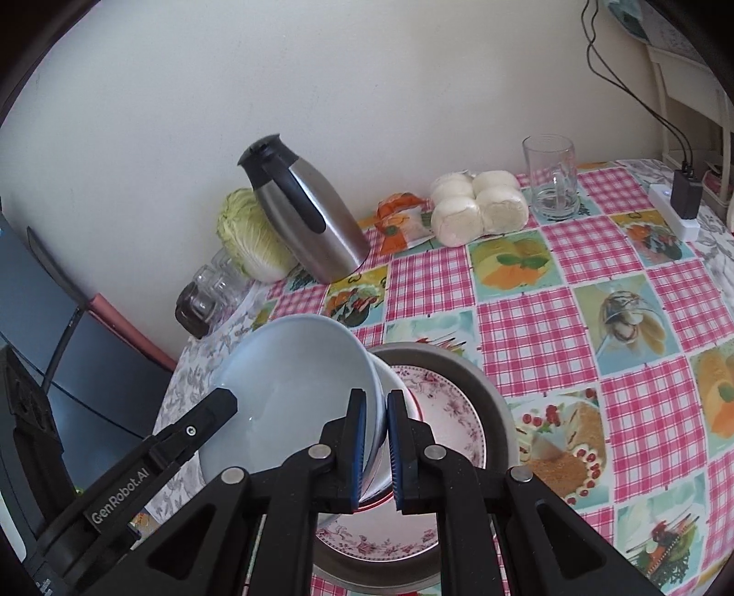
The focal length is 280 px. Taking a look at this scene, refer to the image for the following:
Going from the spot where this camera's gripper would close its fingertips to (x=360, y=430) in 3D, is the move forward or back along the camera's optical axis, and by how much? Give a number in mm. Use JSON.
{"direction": "back", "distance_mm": 37}

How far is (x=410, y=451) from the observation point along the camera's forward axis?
0.080 metres

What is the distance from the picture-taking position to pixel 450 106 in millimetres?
398

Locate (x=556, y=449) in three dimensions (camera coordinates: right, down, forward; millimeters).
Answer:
(167, 115, 196)

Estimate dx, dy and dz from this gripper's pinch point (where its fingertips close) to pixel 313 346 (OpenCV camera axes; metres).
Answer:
(-0.033, -0.024, 0.021)

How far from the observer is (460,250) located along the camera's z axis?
15.68 inches

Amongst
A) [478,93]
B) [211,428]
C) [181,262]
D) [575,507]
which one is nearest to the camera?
[211,428]

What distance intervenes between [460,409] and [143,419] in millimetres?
1575

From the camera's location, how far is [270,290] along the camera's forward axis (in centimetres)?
60.6

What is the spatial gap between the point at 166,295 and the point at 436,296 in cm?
109.9

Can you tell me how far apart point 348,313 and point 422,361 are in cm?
19.6

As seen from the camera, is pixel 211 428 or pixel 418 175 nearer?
pixel 211 428

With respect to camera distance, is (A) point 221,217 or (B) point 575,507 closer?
(B) point 575,507

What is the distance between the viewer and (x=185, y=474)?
387 mm

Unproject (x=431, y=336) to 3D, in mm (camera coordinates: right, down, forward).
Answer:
(72, 17, 338)

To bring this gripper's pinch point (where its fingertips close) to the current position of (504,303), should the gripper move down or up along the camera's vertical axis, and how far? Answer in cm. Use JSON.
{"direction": "up", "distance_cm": 5.9}

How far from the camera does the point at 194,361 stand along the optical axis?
23.60 inches

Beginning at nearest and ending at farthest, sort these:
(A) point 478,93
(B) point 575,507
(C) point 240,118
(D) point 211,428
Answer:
(D) point 211,428, (B) point 575,507, (A) point 478,93, (C) point 240,118

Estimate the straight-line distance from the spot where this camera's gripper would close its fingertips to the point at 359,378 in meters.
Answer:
0.013

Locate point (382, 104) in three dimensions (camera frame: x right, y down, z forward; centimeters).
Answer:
(1.9, -41.0, 41.2)

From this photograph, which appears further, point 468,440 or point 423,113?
point 423,113

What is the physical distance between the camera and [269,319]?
0.520m

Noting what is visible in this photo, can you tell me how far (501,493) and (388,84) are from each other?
57.7 cm

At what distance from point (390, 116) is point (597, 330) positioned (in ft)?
1.622

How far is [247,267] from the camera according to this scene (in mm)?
537

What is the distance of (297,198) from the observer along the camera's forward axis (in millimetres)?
338

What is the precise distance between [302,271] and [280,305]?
0.092 meters
